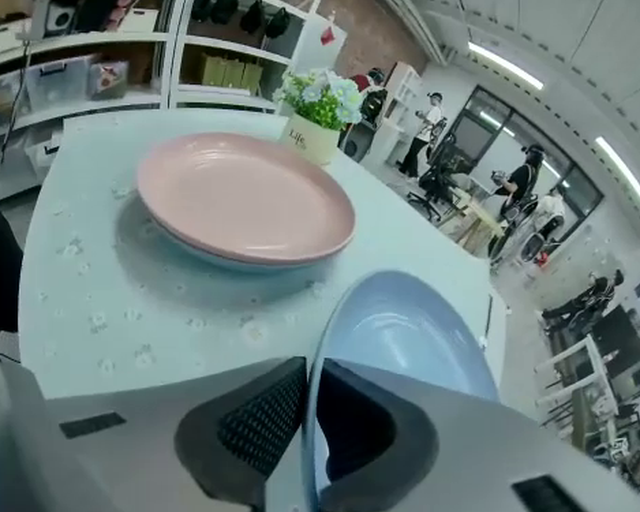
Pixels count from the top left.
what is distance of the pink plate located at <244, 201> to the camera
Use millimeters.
241 millimeters
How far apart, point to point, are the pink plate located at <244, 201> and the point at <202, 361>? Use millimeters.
183 millimeters
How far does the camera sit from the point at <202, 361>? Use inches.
5.0 inches
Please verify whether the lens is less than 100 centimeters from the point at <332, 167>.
yes
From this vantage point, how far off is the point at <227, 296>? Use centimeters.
16.4 centimeters
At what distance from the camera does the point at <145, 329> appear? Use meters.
0.120 meters
